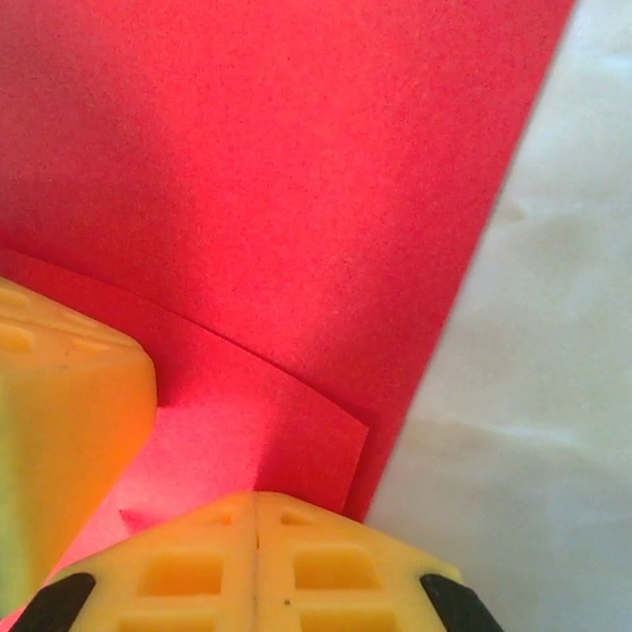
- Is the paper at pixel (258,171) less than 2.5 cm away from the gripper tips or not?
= no
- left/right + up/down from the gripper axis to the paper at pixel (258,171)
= 0.1 cm to the left / 5.9 cm up
